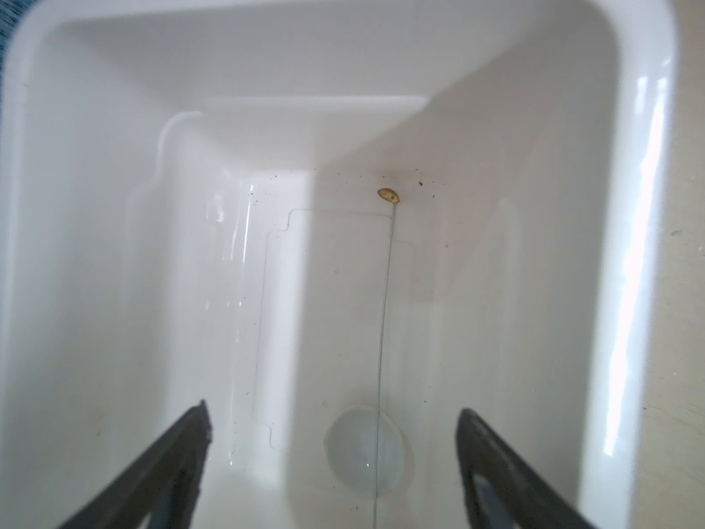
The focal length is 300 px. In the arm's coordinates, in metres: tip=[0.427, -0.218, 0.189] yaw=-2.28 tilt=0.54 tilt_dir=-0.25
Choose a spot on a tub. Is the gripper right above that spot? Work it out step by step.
Tub: pixel (628, 229)
Spot straight below the gripper: (380, 319)
Offset right in the image ≈ 0.082 m
Offset up in the image ≈ 0.057 m
Image right, in the arm's axes = (cos(yaw), sin(yaw)) = (cos(-2.28), sin(-2.28)) = (-0.651, -0.759)
Image up, in the arm's axes = (-sin(yaw), cos(yaw)) = (0.759, -0.651)
Move = offset right × image right + offset up × image up = 0.082 × (-0.651, -0.759) + 0.057 × (0.759, -0.651) = (-0.010, -0.099) m
New position = tip + move = (0.427, -0.218) + (-0.010, -0.099) = (0.417, -0.317) m
Distance to move = √((-0.010)² + (-0.099)²) = 0.100 m
Lined up (within 0.02 m)? 0.100 ≥ 0.02, so no
